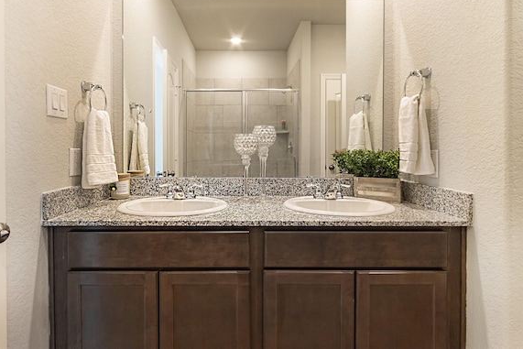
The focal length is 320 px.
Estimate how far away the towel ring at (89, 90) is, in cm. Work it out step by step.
Edges: (82, 81), (106, 110)
Physical size: about 18.5 cm
Size in pixels = sqrt((106 - 82)^2 + (110 - 81)^2) = 38 px
Distance from the camera = focal length * physical size / size in pixels = 320 * 18.5 / 38 = 155.8 cm
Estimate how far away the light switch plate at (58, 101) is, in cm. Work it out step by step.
Edges: (56, 86), (56, 117)
Physical size: about 13.2 cm
Size in pixels = 117 - 86 = 31 px
Distance from the camera = focal length * physical size / size in pixels = 320 * 13.2 / 31 = 136.3 cm
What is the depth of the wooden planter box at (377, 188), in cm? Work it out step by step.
Edges: (353, 188), (401, 190)
Physical size: about 25.6 cm
Size in pixels = sqrt((401 - 353)^2 + (190 - 188)^2) = 48 px
Distance from the camera = focal length * physical size / size in pixels = 320 * 25.6 / 48 = 170.7 cm
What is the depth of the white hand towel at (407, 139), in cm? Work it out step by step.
Edges: (409, 96), (407, 173)
Physical size: about 37.0 cm
Size in pixels = sqrt((409 - 407)^2 + (173 - 96)^2) = 77 px
Distance from the camera = focal length * physical size / size in pixels = 320 * 37.0 / 77 = 153.8 cm
